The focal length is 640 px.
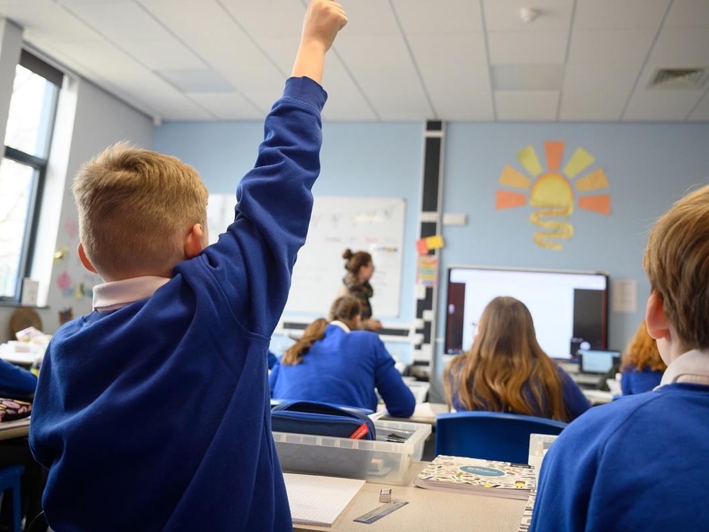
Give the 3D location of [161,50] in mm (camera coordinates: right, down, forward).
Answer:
(-1326, -1485, 4461)

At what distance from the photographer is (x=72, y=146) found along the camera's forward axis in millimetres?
5066

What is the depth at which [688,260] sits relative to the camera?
0.68 metres

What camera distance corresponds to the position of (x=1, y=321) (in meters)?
4.60

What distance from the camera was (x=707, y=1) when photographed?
3.27 meters

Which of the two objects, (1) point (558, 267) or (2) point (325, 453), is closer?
(2) point (325, 453)

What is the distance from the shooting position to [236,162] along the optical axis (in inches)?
230

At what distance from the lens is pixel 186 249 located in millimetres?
916

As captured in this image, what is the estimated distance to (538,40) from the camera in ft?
12.6

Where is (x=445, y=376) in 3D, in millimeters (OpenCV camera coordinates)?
(356, 430, 2466)

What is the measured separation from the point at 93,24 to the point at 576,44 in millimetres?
3047

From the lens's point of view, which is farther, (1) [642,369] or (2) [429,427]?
(1) [642,369]

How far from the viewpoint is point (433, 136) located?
535 cm

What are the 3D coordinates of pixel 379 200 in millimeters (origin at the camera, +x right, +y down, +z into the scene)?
(218, -562, 5433)

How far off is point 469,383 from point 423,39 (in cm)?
246

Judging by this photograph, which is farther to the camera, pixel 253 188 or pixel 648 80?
pixel 648 80

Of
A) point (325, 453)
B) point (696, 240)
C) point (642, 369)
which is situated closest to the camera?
point (696, 240)

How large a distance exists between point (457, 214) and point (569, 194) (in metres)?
0.92

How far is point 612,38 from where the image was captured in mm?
3738

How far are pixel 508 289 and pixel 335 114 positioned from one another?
2076mm

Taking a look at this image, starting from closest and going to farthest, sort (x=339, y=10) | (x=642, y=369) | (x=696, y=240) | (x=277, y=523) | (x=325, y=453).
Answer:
(x=696, y=240) → (x=277, y=523) → (x=339, y=10) → (x=325, y=453) → (x=642, y=369)

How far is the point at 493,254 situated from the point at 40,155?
362 centimetres

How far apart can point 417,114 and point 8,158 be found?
10.2 ft
